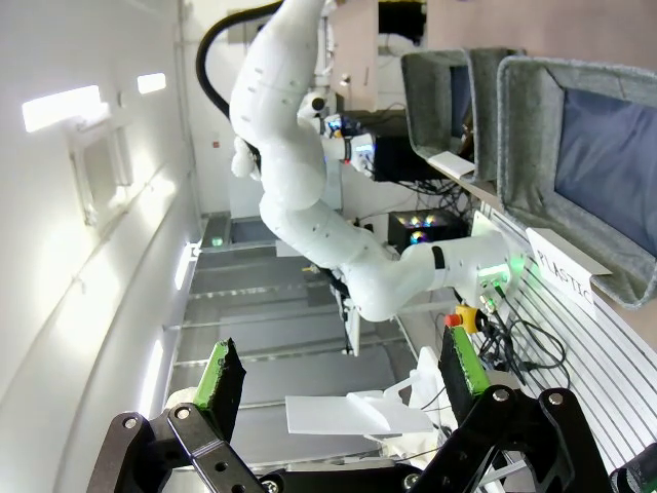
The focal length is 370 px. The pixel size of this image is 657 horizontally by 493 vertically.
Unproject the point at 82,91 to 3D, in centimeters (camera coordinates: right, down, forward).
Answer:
(-177.2, -116.4, 209.3)

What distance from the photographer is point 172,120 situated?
4.250 m

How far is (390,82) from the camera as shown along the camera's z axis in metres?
2.471

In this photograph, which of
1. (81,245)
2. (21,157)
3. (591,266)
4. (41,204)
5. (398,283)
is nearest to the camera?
(591,266)

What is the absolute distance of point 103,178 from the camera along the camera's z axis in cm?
242.2

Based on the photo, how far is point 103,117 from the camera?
7.924 ft

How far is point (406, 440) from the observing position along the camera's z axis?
1.228m

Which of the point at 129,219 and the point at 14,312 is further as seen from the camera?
the point at 129,219

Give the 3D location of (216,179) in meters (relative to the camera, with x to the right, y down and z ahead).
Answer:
(-1.691, -1.117, 5.356)

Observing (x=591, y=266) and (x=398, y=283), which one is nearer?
(x=591, y=266)

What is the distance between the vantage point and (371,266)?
0.777 meters

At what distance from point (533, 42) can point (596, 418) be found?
67.4cm

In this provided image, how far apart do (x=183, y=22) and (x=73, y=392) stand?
183.47 inches

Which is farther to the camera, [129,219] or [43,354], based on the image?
[129,219]

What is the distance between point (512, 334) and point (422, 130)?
52.1 cm

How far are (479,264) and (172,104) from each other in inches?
182.88

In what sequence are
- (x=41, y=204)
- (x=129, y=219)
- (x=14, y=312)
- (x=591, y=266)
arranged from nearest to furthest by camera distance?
(x=591, y=266)
(x=14, y=312)
(x=41, y=204)
(x=129, y=219)

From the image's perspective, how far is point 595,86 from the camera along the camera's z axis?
1.102 ft

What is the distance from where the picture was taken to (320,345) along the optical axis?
3777 millimetres

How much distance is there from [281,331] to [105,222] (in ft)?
7.066

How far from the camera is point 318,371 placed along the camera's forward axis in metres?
3.508

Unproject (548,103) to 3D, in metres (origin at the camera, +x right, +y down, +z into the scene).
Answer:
(0.303, -0.208, 0.424)

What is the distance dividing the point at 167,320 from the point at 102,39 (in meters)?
2.721
